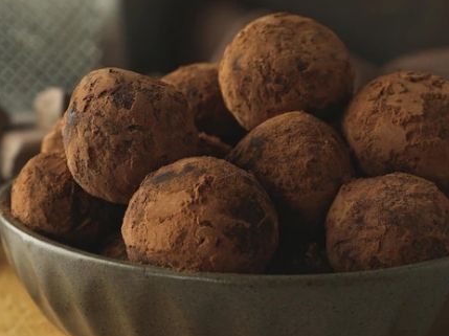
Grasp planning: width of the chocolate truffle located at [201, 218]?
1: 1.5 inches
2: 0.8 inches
1
